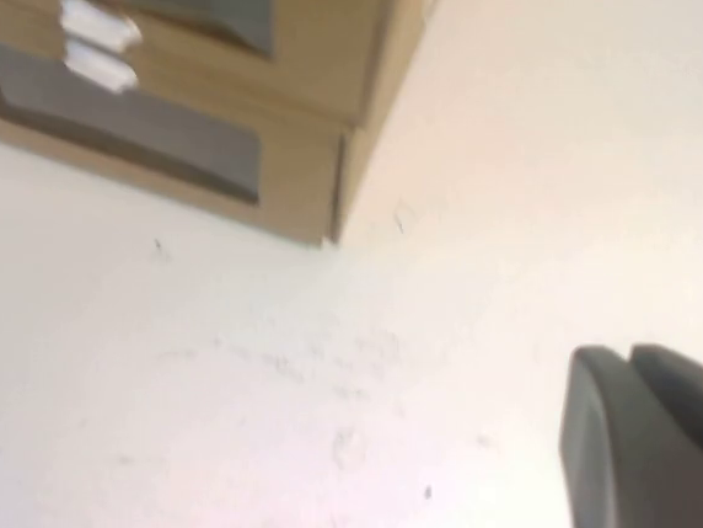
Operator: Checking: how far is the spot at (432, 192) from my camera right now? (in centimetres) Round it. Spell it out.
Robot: Fifty-five centimetres
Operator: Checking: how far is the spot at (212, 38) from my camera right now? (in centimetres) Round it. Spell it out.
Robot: Thirty-six centimetres
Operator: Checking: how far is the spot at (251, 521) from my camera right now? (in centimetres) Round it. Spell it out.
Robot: Forty-four centimetres
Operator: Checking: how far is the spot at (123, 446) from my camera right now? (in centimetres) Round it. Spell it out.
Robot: Forty-six centimetres
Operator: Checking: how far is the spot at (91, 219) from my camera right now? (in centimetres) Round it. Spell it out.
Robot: Fifty-two centimetres
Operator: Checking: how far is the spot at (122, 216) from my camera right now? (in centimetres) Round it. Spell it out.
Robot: Fifty-three centimetres
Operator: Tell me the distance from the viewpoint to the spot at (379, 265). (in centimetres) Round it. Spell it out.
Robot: Fifty-two centimetres
